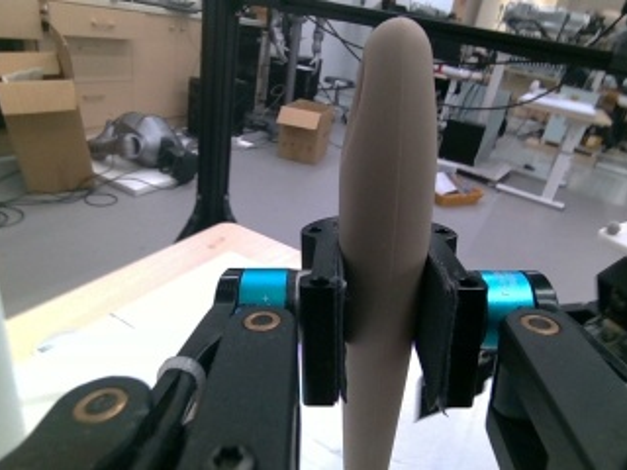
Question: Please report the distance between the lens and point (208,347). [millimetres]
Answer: About 72 millimetres.

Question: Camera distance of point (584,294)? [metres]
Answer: Somewhere near 1.982 metres.

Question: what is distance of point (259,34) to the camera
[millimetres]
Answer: It's about 3759 millimetres away.

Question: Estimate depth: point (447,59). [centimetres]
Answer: 375.5 centimetres.

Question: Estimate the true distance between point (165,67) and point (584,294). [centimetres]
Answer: Somewhere around 293.1 centimetres.

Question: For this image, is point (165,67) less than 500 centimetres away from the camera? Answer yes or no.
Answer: yes

